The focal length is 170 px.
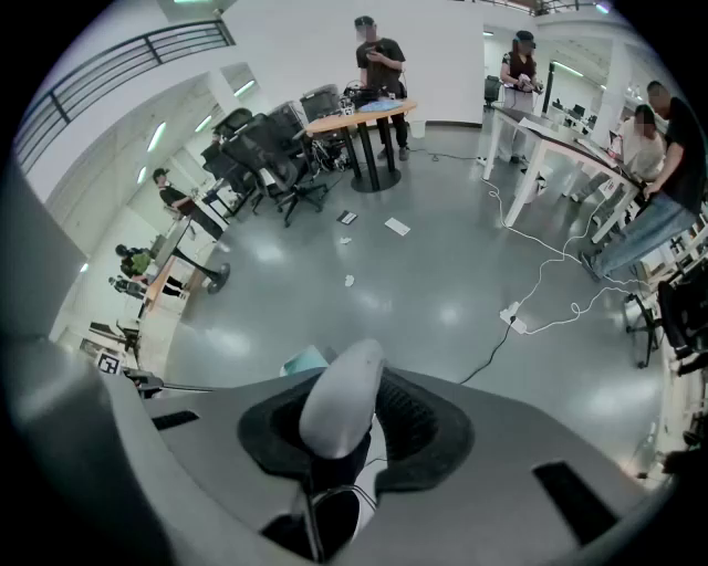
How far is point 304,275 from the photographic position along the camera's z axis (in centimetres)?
140.5

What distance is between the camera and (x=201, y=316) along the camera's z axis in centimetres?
163.1

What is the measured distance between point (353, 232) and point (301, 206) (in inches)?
38.05

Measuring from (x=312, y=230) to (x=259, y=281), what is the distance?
2.450 feet

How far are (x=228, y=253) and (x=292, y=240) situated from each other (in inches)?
46.60

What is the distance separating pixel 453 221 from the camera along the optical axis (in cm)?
125.3

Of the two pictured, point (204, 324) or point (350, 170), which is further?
point (350, 170)

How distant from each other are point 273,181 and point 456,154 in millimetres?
2292

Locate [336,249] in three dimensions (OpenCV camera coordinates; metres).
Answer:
(-0.170, -0.326, 1.441)

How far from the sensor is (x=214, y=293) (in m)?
1.727

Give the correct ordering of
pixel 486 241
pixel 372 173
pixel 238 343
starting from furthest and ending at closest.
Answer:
pixel 372 173 → pixel 238 343 → pixel 486 241

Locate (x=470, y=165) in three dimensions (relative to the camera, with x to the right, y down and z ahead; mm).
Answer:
(1391, -1480, 1547)

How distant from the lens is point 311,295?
4.251 feet

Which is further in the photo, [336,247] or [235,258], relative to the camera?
[235,258]

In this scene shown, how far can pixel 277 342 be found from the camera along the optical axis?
1197 millimetres

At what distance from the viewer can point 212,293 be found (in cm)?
173.4

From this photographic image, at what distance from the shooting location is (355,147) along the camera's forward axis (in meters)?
2.432

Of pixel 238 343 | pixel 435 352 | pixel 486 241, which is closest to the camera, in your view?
pixel 435 352

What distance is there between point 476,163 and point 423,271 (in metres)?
1.814

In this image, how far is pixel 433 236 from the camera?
1243mm

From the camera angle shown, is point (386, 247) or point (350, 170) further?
point (350, 170)

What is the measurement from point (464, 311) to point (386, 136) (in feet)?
6.096

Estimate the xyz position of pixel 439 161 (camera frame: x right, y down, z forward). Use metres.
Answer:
(1.044, -1.564, 1.695)
